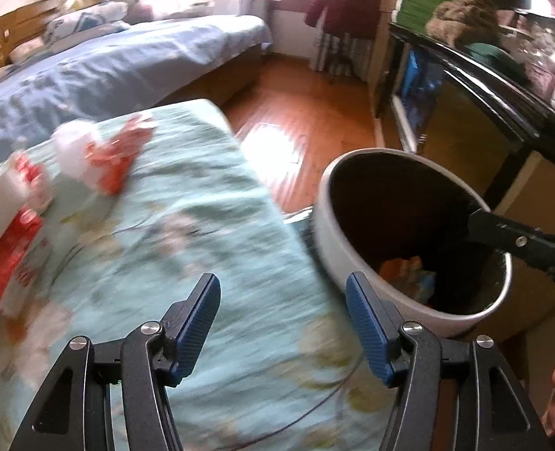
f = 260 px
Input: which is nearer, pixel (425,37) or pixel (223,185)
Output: pixel (223,185)
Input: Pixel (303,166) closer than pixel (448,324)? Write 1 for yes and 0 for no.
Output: 0
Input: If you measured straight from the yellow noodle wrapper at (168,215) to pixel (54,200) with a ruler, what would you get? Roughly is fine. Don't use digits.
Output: can't see any yellow noodle wrapper
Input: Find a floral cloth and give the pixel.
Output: (191,228)
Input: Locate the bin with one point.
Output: (336,237)
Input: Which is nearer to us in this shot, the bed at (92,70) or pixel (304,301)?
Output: pixel (304,301)
